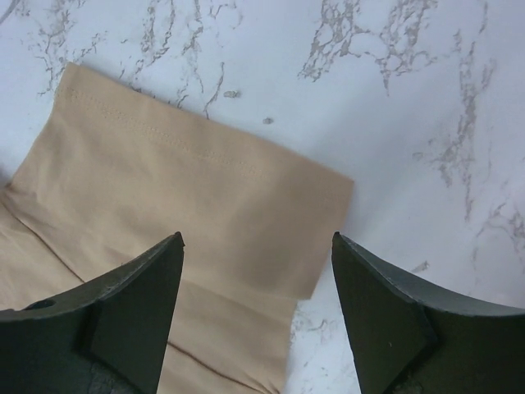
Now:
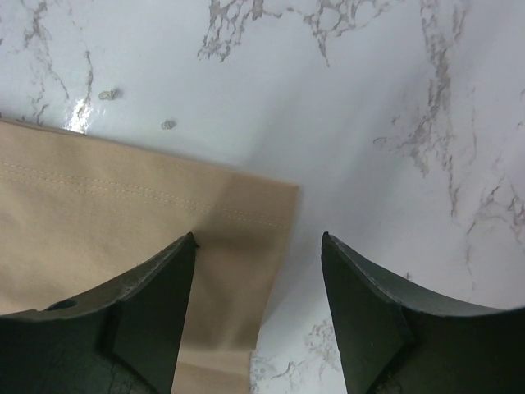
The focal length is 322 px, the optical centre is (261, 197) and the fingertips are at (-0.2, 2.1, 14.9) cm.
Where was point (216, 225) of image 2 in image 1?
[288, 199]
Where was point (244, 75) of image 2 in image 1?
[327, 93]
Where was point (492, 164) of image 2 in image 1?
[501, 185]
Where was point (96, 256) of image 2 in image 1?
[198, 209]
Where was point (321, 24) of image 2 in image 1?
[388, 65]
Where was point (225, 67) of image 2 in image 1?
[315, 86]
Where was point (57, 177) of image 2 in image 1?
[187, 146]
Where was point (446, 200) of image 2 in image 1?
[463, 208]
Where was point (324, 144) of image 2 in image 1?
[376, 151]
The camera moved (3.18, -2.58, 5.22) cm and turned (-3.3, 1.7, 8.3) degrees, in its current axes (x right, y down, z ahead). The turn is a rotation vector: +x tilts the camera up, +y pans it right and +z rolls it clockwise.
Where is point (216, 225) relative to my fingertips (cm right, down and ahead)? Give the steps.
Match in image 1: (288, 199)
Lens distortion: small
Without the rotation = (288, 199) rotated by (3.3, -1.7, -8.3) degrees = (277, 177)
Parallax in x = 277 − 216 = 61 px
Pixels from centre = 277 − 261 = 16 px
Depth = (focal length × move right − pixels from centre × move ahead) / parallax = (322 × 3.18 − 16 × 5.22) / 61 = (1023.96 − 83.52) / 61 = 940.44 / 61 = 15.4 cm
Right of the camera = (x − centre x) × depth / focal length = (216 − 261) × 15.4 / 322 = -2.2 cm
Down from the camera = (y − centre y) × depth / focal length = (225 − 197) × 15.4 / 322 = 1.3 cm
From the fingertips = (right, down, depth) − fingertips = (-2.2, 1.3, 15.4) − (-0.2, 2.1, 14.9) = (-2.0, -0.8, 0.5) cm
Between the fingers? maybe
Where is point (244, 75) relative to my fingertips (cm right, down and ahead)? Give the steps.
Match in image 1: (327, 93)
Lens distortion: small
Without the rotation = (327, 93) rotated by (3.3, -1.7, -8.3) degrees = (301, 65)
Parallax in x = 301 − 244 = 57 px
Pixels from centre = 301 − 261 = 40 px
Depth = (focal length × move right − pixels from centre × move ahead) / parallax = (322 × 3.18 − 40 × 5.22) / 57 = (1023.96 − 208.8) / 57 = 815.16 / 57 = 14.3 cm
Right of the camera = (x − centre x) × depth / focal length = (244 − 261) × 14.3 / 322 = -0.8 cm
Down from the camera = (y − centre y) × depth / focal length = (75 − 197) × 14.3 / 322 = -5.4 cm
From the fingertips = (right, down, depth) − fingertips = (-0.8, -5.4, 14.3) − (-0.2, 2.1, 14.9) = (-0.6, -7.5, -0.6) cm
Between the fingers? no
